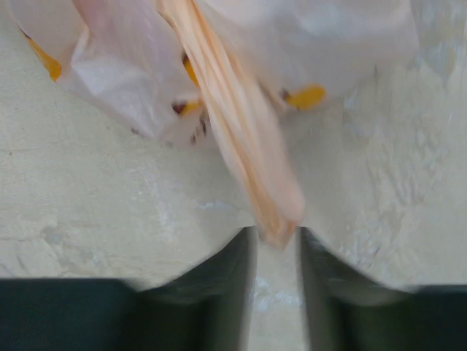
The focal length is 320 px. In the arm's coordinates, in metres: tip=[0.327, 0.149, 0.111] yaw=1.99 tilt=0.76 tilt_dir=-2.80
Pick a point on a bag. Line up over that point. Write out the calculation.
Bag: pixel (114, 74)
Where the gripper would land: (273, 234)
Offset right in the image ≈ -0.076 m
Offset up in the image ≈ 0.077 m
Image right, in the arm's axes = (cos(yaw), sin(yaw)) = (cos(1.99), sin(1.99)) = (-0.407, 0.913)
Image up, in the arm's axes = (-sin(yaw), cos(yaw)) = (-0.913, -0.407)
Move = offset right × image right + offset up × image up = -0.076 × (-0.407, 0.913) + 0.077 × (-0.913, -0.407) = (-0.039, -0.101) m
Target = tip + move = (0.327, 0.149) + (-0.039, -0.101) = (0.288, 0.048) m
Length of the move = √((-0.039)² + (-0.101)²) = 0.108 m
Lined up before the move (within 0.02 m)? 0.108 ≥ 0.02, so no
